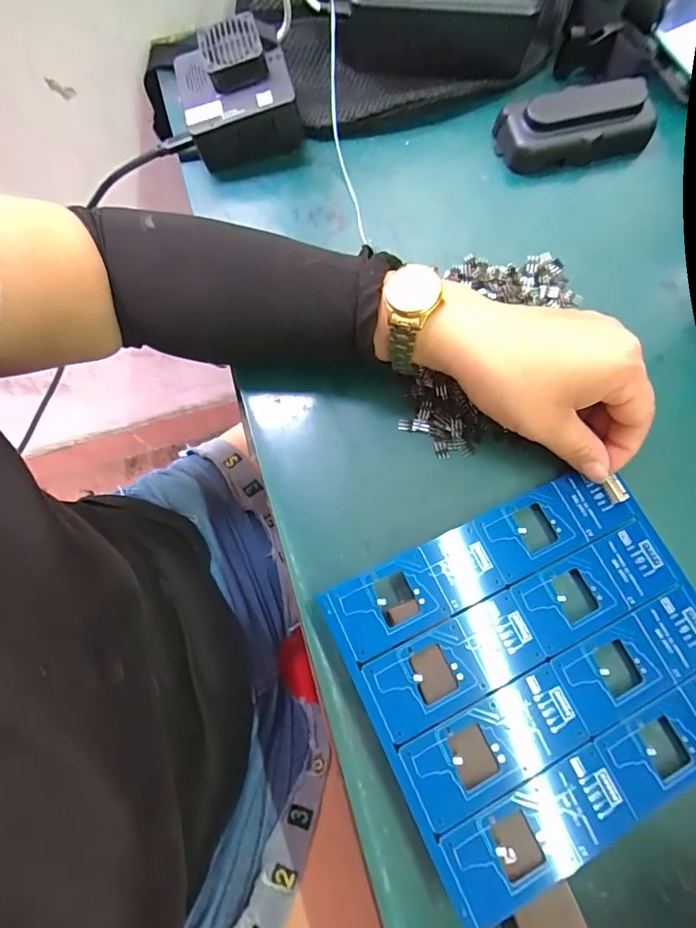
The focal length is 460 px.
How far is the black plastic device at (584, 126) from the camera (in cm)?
32.0
